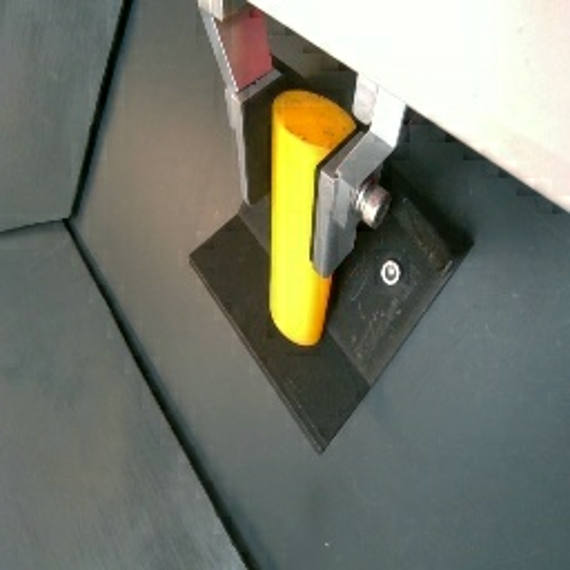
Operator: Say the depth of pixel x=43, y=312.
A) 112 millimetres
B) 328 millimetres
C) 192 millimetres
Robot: B
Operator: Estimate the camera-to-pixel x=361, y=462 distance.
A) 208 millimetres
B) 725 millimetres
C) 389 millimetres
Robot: A
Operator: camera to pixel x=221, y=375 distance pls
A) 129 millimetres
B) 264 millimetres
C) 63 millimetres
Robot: B
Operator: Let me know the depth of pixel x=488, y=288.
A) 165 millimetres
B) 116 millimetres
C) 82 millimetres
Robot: A
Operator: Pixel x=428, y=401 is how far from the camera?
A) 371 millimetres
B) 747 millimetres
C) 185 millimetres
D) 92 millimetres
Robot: C
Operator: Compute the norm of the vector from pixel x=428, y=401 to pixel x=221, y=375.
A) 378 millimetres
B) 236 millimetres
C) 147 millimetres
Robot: C
